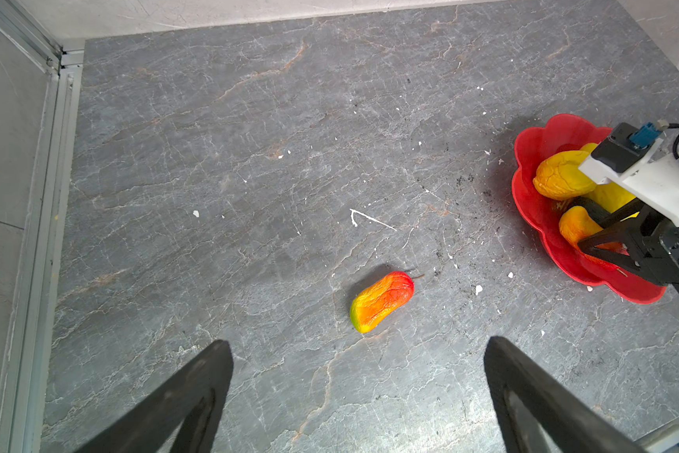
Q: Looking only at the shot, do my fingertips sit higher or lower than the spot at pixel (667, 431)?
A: higher
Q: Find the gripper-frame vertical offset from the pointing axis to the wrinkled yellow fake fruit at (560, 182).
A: down by 44 mm
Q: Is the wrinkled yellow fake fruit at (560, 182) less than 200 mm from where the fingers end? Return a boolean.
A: false
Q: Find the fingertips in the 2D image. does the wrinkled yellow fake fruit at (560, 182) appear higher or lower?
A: higher
